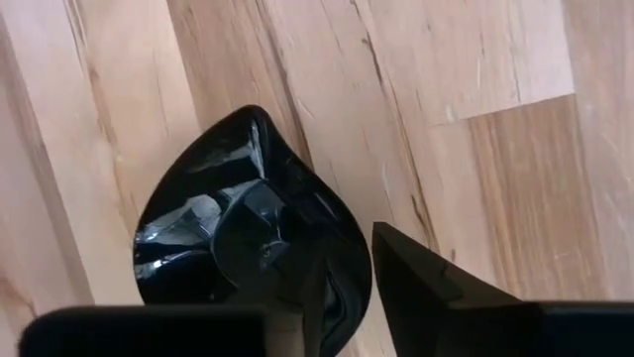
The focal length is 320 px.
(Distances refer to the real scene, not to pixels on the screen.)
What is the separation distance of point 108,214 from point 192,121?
0.223ft

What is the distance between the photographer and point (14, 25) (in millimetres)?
152

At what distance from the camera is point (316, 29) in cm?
11.5

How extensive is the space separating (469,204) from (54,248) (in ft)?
0.669

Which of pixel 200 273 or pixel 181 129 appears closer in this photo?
pixel 200 273

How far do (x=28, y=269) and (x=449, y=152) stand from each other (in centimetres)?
22.6

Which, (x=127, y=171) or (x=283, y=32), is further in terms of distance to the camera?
(x=127, y=171)

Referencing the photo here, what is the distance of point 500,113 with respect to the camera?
0.341ft

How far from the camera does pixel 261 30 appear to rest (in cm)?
12.1

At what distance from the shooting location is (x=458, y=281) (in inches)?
2.54

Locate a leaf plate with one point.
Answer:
(233, 223)

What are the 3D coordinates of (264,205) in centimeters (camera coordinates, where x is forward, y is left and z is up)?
(10.9, 2.0, -0.9)

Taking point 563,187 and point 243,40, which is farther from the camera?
point 243,40

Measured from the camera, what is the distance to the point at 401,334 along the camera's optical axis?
0.258 feet

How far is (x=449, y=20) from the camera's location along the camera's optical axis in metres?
0.104

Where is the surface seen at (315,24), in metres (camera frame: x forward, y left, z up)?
(0.115, 0.002, 0.056)

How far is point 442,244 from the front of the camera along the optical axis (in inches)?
4.54

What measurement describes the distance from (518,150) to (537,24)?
0.128 ft
